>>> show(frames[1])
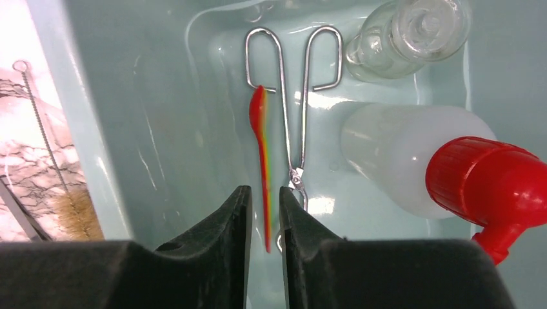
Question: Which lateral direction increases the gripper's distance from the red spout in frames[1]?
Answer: Left.

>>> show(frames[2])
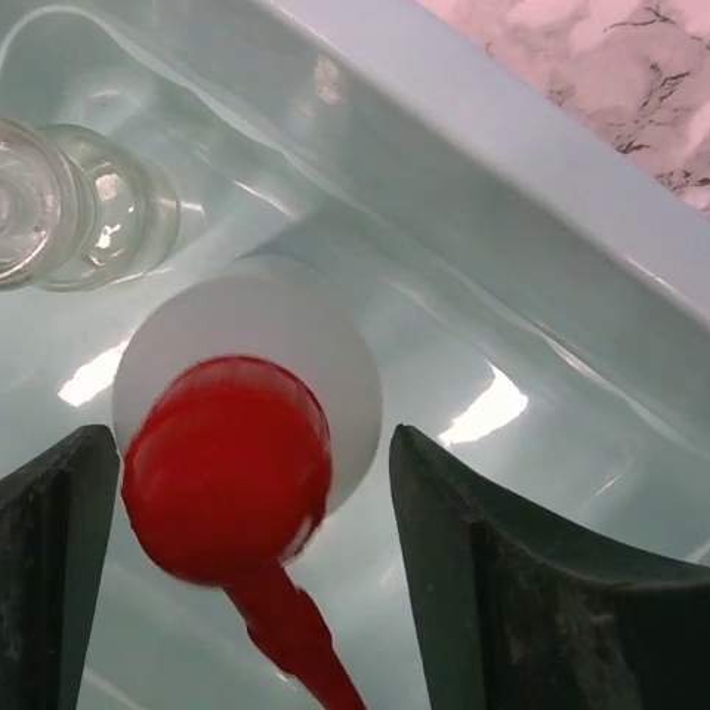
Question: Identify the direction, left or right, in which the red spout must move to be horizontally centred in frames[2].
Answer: Right.

